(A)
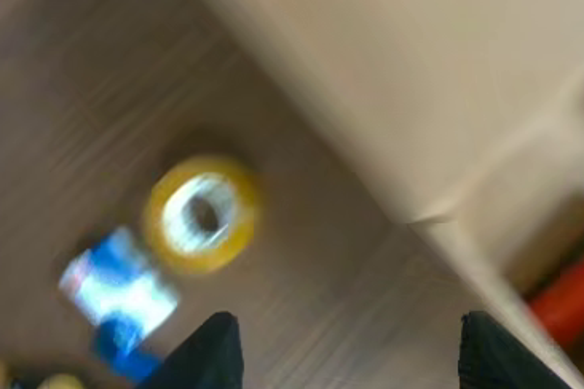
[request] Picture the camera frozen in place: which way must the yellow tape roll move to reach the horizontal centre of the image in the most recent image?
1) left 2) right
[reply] 2) right
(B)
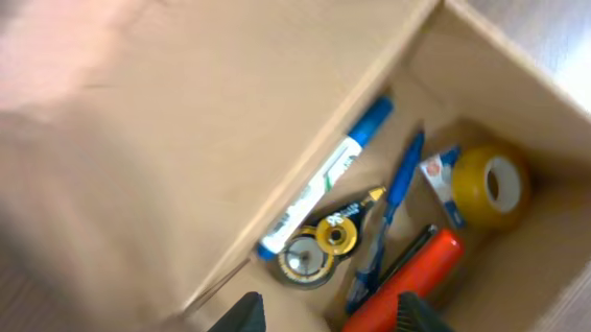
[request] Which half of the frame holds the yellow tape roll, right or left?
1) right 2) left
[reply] 1) right
